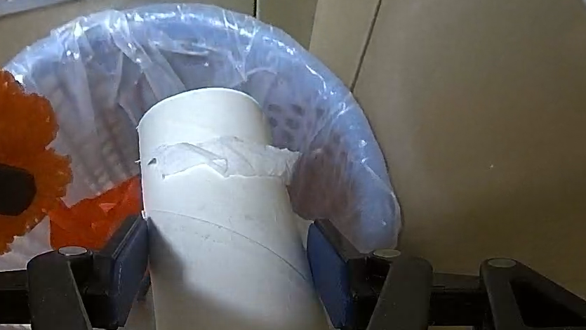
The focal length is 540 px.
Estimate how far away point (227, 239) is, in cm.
13.2
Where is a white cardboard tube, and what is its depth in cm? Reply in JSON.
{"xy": [238, 307], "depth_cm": 11.9}
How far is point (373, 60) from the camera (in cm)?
26.3
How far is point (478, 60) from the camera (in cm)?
16.3
